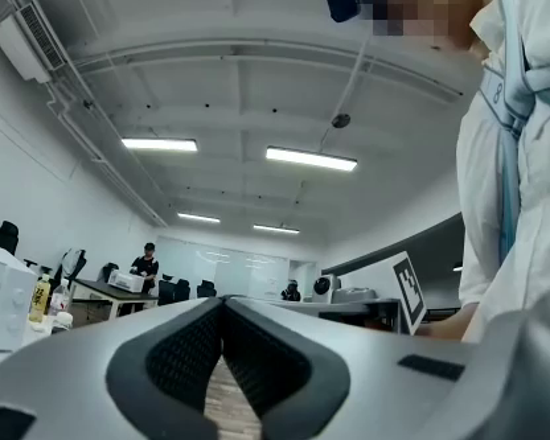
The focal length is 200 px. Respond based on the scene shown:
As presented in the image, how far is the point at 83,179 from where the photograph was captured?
2.53 metres

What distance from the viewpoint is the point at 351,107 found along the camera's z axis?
8.536ft

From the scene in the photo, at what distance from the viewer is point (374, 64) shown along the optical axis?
6.201 ft

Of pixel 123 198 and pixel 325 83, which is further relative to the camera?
pixel 123 198

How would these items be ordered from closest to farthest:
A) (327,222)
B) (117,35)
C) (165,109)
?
1. (117,35)
2. (165,109)
3. (327,222)

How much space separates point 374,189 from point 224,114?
350.7cm

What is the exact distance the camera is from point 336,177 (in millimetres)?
4228

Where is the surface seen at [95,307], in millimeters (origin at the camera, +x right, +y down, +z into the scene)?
(-3407, 1869, 2787)

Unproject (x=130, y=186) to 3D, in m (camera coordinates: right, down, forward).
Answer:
(-2.932, -0.663, 3.338)

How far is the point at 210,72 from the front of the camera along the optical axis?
207.7 cm

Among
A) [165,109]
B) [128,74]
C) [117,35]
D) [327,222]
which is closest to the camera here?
[117,35]

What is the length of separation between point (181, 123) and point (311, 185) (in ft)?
10.06

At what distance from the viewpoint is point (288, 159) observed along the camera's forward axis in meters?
2.49

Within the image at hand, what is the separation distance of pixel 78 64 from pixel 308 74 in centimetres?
295.2

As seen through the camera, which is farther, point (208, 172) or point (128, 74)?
point (208, 172)

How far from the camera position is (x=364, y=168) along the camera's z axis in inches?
151.95

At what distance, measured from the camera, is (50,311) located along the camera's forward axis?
1.395 ft

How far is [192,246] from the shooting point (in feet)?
17.89

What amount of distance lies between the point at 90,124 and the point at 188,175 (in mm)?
2534

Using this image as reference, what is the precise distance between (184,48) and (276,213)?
15.955ft

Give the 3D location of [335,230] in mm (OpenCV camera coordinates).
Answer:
(1718, 307, 5825)

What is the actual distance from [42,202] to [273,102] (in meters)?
3.87
